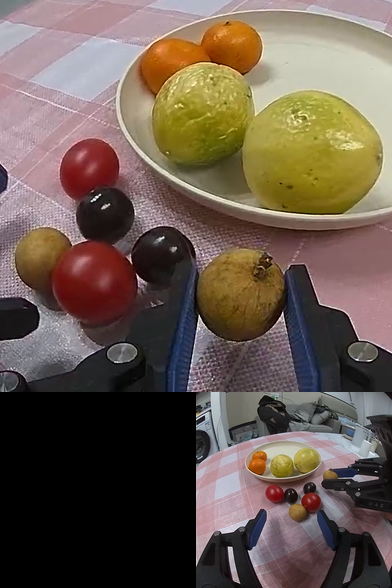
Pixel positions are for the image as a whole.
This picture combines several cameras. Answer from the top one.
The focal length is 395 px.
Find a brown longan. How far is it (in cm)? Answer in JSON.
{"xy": [239, 294], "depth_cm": 10.7}
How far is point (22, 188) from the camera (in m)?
0.190
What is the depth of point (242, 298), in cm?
10.7
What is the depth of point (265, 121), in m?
0.150
